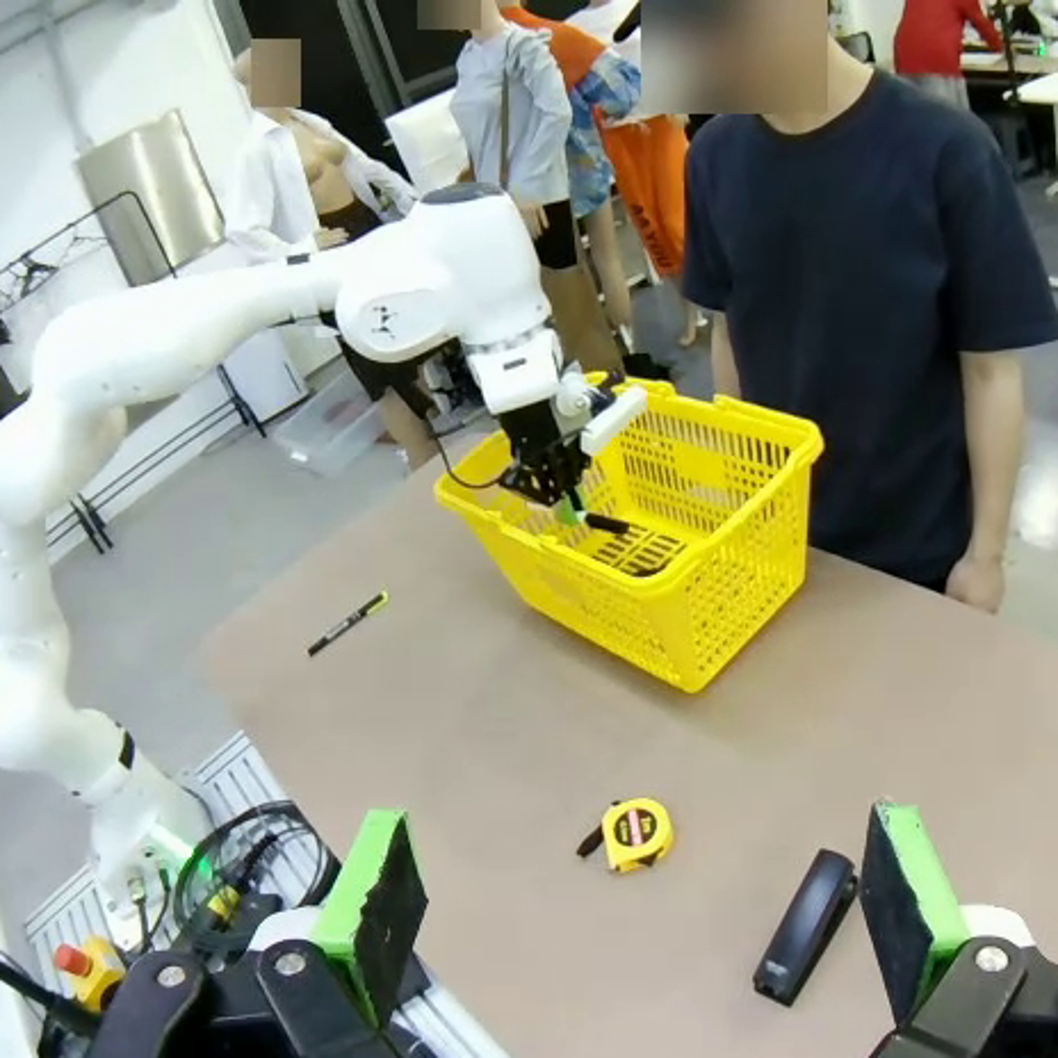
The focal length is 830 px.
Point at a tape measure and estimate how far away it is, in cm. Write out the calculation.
Location: (637, 833)
Edge pixels: (609, 865), (660, 804)
Span in pixels = √((660 - 609)² + (865 - 804)²) = 80 px
True span ≈ 6.9 cm
Distance = focal length × true span / span in pixels = 830 × 6.9 / 80 = 71.6 cm
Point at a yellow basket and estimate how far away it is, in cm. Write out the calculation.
Location: (707, 479)
Edge pixels: (568, 628), (692, 400)
Span in pixels = √((692 - 568)² + (628 - 400)²) = 260 px
True span ≈ 27.6 cm
Distance = focal length × true span / span in pixels = 830 × 27.6 / 260 = 88.1 cm
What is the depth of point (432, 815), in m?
0.780
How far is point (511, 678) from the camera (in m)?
0.896
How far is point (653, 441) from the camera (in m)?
0.943
